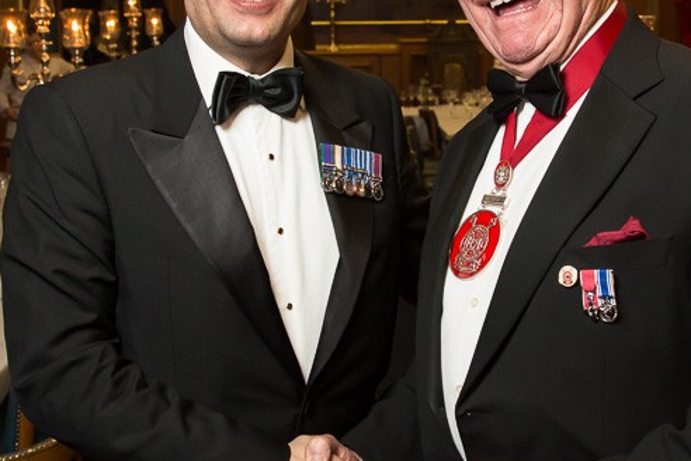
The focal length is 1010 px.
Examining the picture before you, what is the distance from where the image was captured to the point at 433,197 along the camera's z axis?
1.94 meters

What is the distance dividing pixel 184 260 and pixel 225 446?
1.09 feet

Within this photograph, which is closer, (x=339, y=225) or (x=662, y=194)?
(x=662, y=194)

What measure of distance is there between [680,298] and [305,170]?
799mm

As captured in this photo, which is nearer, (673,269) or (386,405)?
(673,269)

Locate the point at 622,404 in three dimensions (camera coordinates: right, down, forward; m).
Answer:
(0.40, 0.25, 1.47)

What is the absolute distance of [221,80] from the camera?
6.09 feet

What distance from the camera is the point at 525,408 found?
4.99ft

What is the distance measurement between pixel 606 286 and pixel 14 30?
4987mm

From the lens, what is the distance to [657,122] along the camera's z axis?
4.77 ft

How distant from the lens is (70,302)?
1.73m

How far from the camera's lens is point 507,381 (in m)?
1.53

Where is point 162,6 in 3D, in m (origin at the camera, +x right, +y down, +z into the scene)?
(-2.38, -2.92, 13.09)

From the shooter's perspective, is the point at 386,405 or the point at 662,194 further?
the point at 386,405

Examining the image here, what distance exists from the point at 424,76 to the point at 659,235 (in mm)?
12672

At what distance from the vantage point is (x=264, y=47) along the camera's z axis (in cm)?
185

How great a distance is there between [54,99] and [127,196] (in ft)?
0.76

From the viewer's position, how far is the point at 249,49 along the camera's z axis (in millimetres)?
1864

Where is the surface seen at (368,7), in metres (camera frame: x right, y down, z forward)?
(0.34, -3.27, 14.64)

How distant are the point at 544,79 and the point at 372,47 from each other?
43.1 feet

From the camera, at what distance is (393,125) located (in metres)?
2.15
